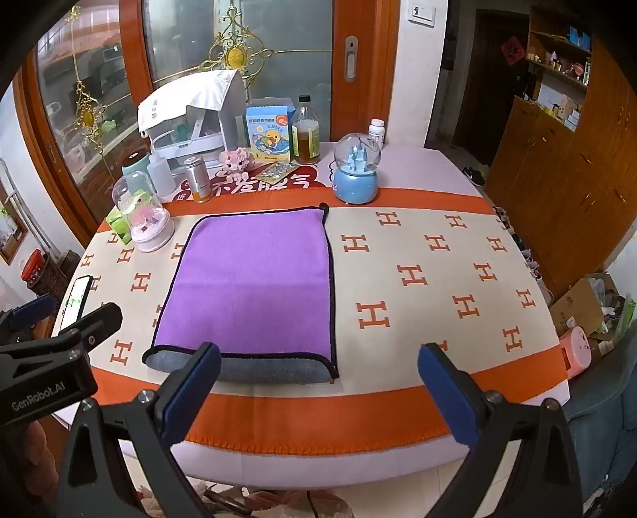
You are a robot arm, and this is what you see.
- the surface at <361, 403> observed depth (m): 0.28
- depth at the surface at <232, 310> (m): 0.36
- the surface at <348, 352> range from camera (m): 0.33
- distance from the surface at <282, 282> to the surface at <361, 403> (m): 0.22
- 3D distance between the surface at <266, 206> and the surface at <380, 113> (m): 0.51
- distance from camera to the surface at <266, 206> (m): 0.52
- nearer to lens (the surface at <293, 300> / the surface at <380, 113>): surface at <293, 300>
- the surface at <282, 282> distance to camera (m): 0.39
